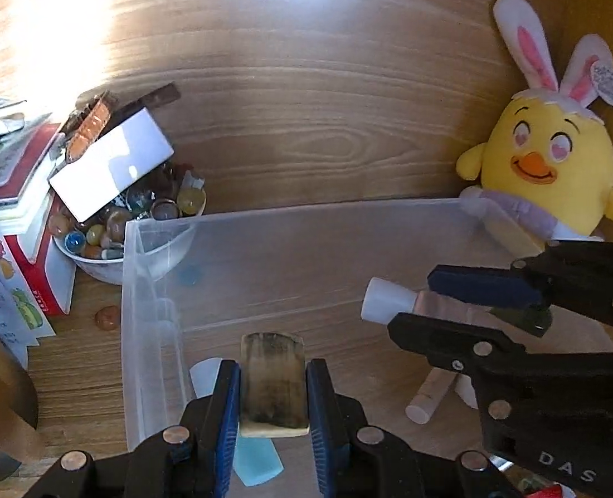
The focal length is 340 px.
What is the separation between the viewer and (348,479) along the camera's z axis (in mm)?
66

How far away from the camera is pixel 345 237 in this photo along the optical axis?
0.693 ft

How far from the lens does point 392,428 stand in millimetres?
171

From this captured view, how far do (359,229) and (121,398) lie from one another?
0.175 metres

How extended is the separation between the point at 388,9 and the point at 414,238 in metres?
0.193

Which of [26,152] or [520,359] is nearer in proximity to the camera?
[520,359]

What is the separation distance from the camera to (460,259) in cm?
27.2

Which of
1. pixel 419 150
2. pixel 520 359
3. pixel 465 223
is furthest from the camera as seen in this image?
pixel 419 150

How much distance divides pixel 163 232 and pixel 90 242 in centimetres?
5.7

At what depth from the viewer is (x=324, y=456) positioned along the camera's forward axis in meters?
0.073

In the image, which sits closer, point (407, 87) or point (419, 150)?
point (407, 87)

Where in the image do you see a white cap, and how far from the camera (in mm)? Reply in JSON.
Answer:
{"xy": [392, 302], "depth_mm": 150}

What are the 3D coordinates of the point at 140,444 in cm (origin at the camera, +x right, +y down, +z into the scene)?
(-3.9, 4.6, 6.5)

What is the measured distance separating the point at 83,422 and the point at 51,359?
0.054m

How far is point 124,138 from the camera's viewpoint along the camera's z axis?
0.166 meters

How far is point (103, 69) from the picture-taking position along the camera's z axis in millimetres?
188

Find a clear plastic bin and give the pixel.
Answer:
(152, 326)

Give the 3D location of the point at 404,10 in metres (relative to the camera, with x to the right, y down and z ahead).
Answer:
(0.088, -0.206, 0.234)

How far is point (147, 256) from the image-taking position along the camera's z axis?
17.3cm

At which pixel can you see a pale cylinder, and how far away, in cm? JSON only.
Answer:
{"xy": [428, 398], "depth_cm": 17.5}
